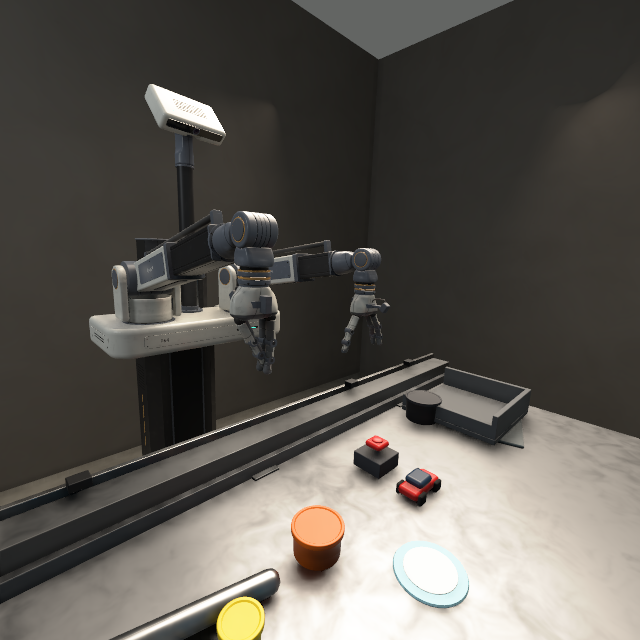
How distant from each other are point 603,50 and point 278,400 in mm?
3216

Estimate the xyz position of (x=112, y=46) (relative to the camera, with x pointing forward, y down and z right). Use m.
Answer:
(1.797, -1.411, -1.071)

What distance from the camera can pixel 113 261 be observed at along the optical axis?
1.959 meters

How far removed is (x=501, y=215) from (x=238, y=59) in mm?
2120

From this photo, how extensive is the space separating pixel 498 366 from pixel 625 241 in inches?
44.71

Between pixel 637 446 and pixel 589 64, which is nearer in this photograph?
pixel 637 446

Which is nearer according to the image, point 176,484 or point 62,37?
point 176,484

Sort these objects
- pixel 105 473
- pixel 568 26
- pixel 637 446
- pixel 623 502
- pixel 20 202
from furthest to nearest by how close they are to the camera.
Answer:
pixel 568 26 → pixel 20 202 → pixel 637 446 → pixel 623 502 → pixel 105 473

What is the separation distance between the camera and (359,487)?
793 mm

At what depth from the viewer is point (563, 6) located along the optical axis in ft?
7.228

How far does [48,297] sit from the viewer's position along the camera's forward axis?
1782mm

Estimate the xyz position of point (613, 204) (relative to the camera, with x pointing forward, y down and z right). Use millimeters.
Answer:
(2136, -709, 1801)

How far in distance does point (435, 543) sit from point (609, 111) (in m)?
2.698

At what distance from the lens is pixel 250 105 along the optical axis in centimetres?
238.0

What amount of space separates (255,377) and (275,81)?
2.193 meters

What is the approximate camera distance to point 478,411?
1149 millimetres

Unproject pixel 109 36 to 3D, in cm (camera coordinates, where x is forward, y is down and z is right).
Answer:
(178.1, -145.0, -107.7)

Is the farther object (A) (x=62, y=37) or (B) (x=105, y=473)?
(A) (x=62, y=37)

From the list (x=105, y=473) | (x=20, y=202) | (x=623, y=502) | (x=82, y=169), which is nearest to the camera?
(x=105, y=473)

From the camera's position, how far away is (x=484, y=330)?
2.771 m

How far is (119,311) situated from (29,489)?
4.973 ft

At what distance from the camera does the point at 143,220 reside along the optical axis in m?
2.032

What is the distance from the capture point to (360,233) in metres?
3.399
